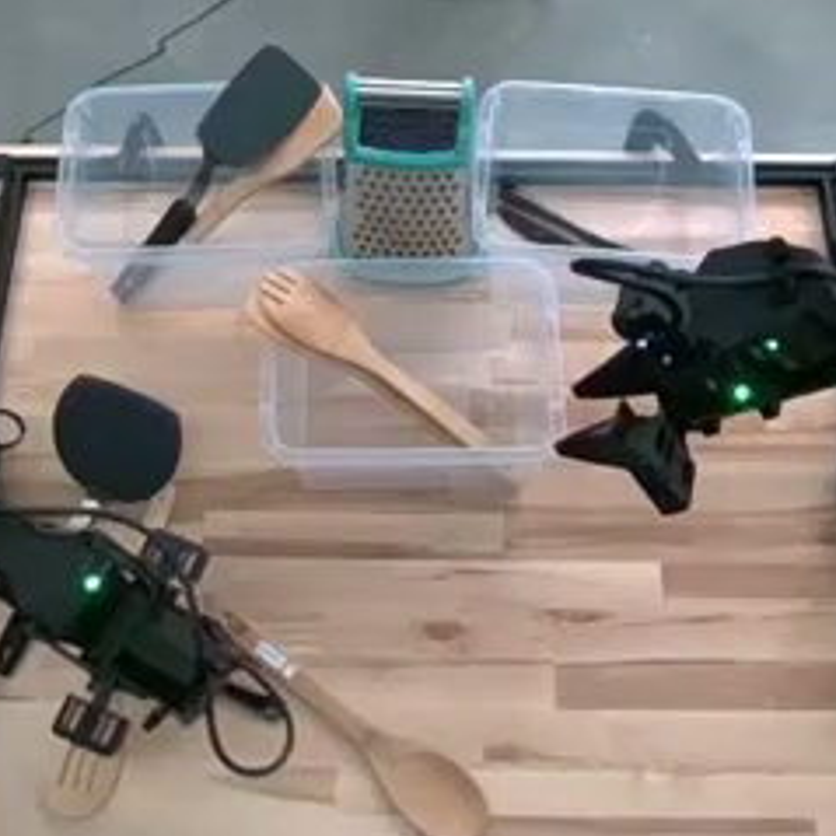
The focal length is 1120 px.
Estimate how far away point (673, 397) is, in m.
0.705
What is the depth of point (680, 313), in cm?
68.4
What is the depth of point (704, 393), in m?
0.694
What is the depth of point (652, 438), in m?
0.660
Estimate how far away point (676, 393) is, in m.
0.703
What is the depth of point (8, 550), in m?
0.721
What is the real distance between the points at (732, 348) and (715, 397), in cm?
3.5
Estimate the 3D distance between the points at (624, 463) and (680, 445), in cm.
4.2
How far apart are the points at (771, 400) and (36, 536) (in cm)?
47.7
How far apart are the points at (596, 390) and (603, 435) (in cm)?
7.8
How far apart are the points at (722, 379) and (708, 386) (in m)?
0.010
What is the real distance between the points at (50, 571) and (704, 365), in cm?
44.1
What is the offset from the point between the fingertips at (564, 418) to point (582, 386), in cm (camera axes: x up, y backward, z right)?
2.2, -1.1, 1.4
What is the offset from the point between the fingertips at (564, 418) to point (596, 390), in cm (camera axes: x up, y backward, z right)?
1.9, -1.0, 2.4
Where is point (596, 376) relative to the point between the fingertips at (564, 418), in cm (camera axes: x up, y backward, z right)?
2.9, -0.3, 2.3
